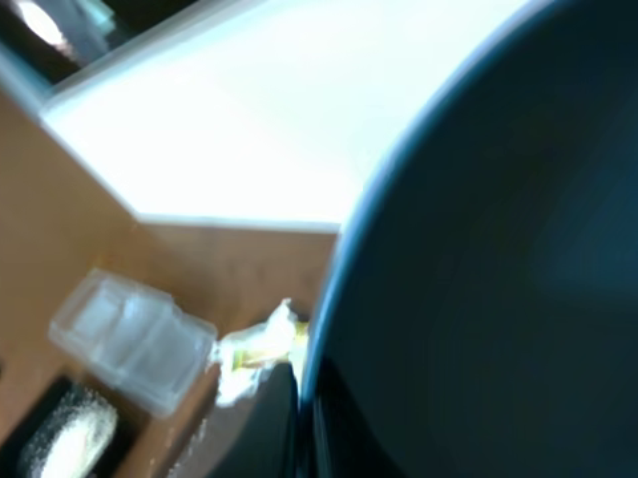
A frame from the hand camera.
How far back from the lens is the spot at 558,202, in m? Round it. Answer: about 0.12 meters
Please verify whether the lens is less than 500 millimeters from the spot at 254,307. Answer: no
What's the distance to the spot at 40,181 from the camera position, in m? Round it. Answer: about 1.01 meters
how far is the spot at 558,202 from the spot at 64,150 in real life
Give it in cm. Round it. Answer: about 118 centimeters
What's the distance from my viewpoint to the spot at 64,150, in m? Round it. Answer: about 1.04 meters
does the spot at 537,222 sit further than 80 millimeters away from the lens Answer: yes
